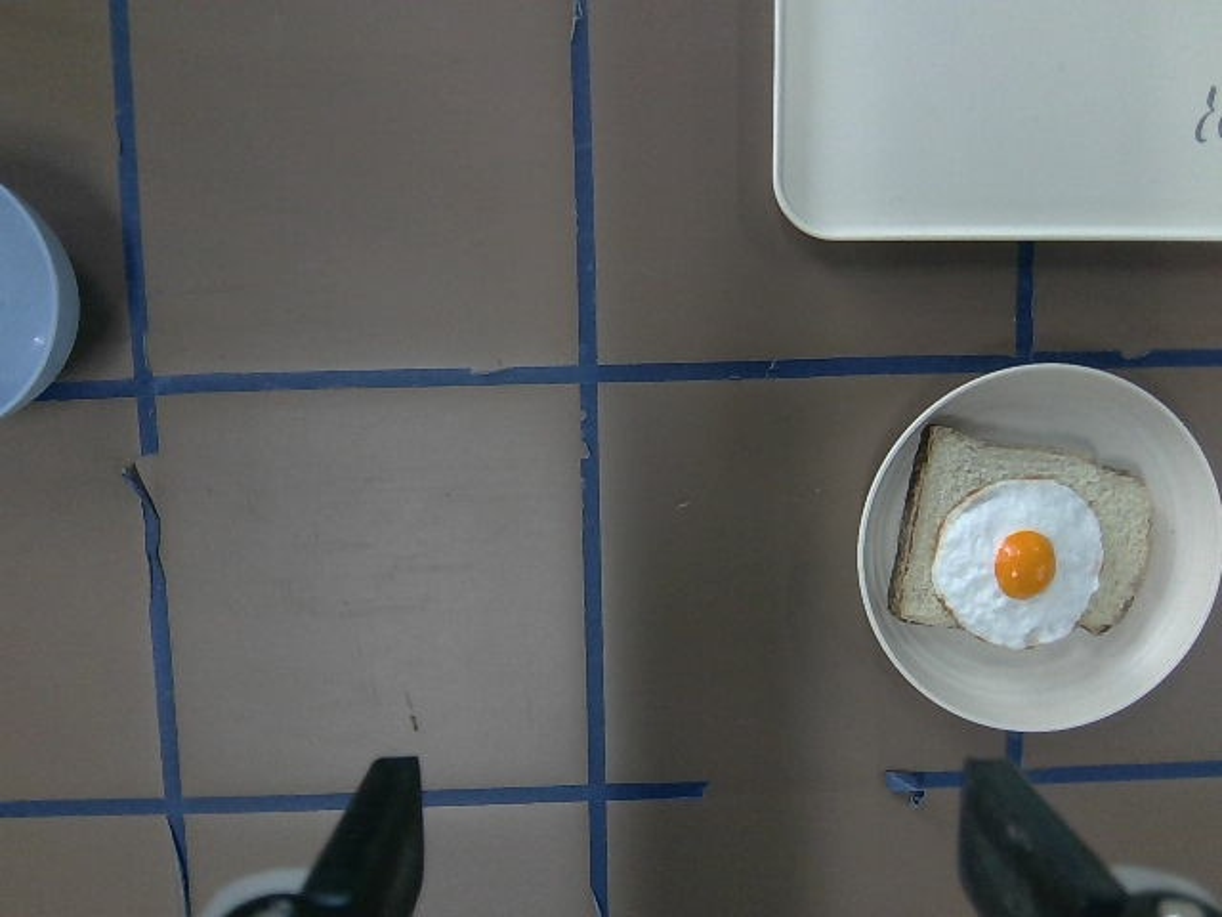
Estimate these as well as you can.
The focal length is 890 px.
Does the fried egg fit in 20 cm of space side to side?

yes

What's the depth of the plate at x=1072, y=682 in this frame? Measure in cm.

about 49.2 cm

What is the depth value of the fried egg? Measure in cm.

about 46.5 cm

